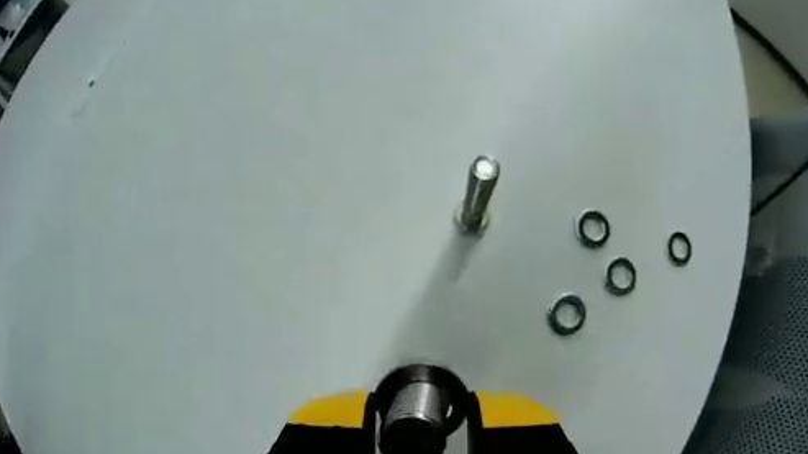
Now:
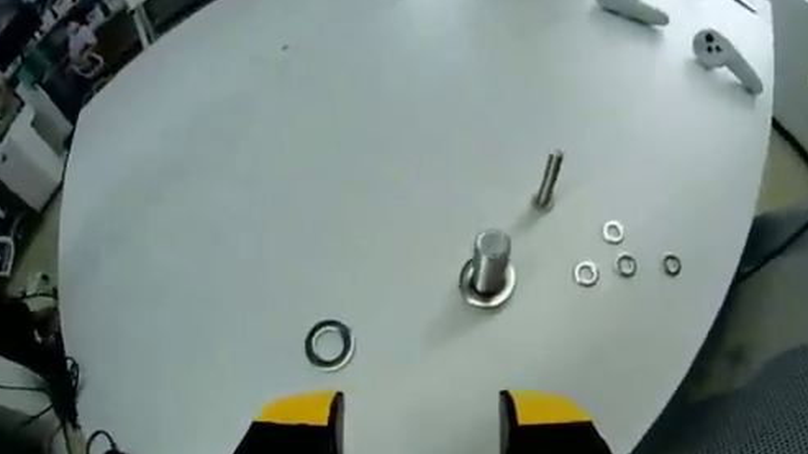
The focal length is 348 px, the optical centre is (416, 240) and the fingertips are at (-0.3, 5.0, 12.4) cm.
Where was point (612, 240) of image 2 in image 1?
[595, 239]
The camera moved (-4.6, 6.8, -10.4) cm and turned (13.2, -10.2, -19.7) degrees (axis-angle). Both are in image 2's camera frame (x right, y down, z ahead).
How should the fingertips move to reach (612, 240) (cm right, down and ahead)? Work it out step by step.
In image 1: (595, 239)
Lens distortion: significant, but it mostly cancels in the depth
Corrected for the turn = (595, 239) rotated by (-13.2, 10.2, 19.7) degrees = (666, 408)
Parallax in y = 408 - 240 = 168 px
Pixels from centre = 408 - 240 = 168 px
Depth = (focal length × move down - pixels from centre × move ahead) / parallax = (348 × 6.8 - 168 × (-10.4)) / 168 = (2366.4 - (-1747.2)) / 168 = 4113.6 / 168 = 24.5 cm
Right of the camera ≈ 15.5 cm
Down from the camera ≈ 0.0 cm
Offset = (right, down, depth) - fingertips = (15.5, 0.0, 24.5) - (-0.3, 5.0, 12.4) = (15.8, -5.0, 12.1) cm
Between the fingers? no
